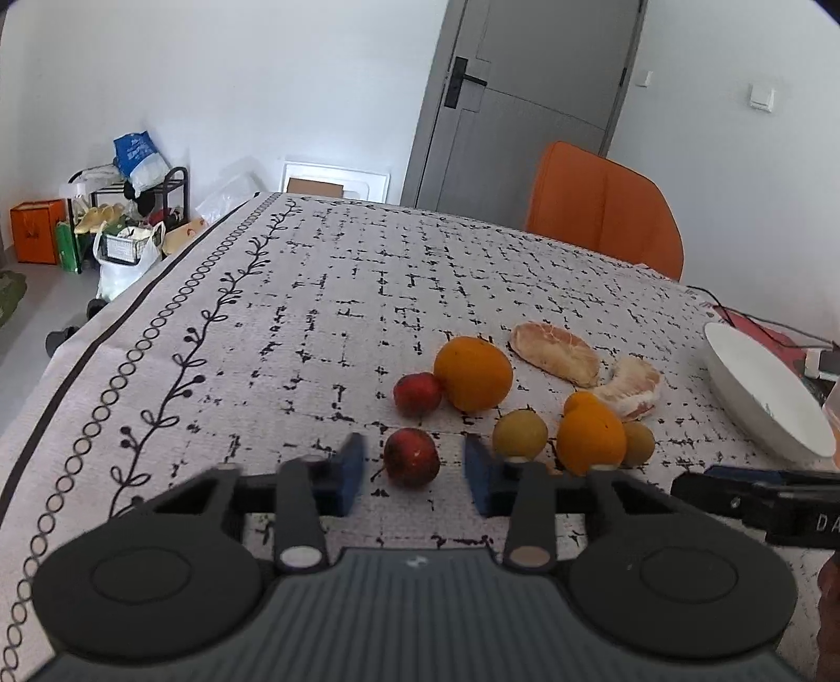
The small orange fruit at pixel column 473, row 372 vs the red fruit at pixel column 409, row 458: smaller in real life is the red fruit.
Going from the red fruit at pixel column 409, row 458 to the small orange fruit at pixel column 473, row 372 in camera left/right, up/down and forward/back terms: 0.03 meters right, 0.03 meters up and 0.04 meters forward.
